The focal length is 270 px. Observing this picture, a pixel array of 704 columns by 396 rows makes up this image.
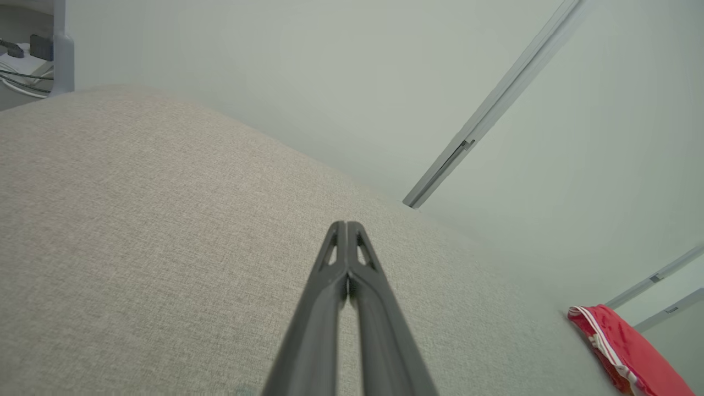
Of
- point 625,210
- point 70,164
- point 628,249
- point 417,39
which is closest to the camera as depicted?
point 70,164

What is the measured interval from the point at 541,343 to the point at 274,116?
2.398 feet

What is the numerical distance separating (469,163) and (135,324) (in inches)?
32.17

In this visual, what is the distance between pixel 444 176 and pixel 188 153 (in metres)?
0.691

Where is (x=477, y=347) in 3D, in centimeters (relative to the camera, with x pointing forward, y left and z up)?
(29.9, -13.9, -15.7)

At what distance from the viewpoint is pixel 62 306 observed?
148mm

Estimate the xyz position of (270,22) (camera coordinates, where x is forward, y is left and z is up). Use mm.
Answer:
(593, 190, 420)

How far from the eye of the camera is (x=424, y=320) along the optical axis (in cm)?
28.7

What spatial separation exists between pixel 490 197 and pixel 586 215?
0.357 meters

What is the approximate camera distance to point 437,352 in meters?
0.264

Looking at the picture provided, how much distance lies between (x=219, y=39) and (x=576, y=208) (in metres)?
1.148

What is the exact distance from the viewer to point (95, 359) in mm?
140

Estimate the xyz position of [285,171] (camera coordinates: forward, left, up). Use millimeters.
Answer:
(376, 97, 52)

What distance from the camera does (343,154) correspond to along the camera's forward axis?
0.769 m

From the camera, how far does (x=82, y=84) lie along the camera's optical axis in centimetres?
65.5

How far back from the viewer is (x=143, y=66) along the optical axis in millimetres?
635

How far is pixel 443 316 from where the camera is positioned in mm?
308

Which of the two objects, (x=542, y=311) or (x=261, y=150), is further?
(x=542, y=311)

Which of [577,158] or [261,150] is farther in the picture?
[577,158]

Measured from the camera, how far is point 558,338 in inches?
16.50

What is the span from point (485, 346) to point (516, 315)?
4.95 inches

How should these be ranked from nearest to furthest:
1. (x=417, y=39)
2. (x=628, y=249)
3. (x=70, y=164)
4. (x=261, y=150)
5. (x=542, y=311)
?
(x=70, y=164)
(x=261, y=150)
(x=542, y=311)
(x=417, y=39)
(x=628, y=249)

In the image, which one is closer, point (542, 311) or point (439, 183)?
point (542, 311)
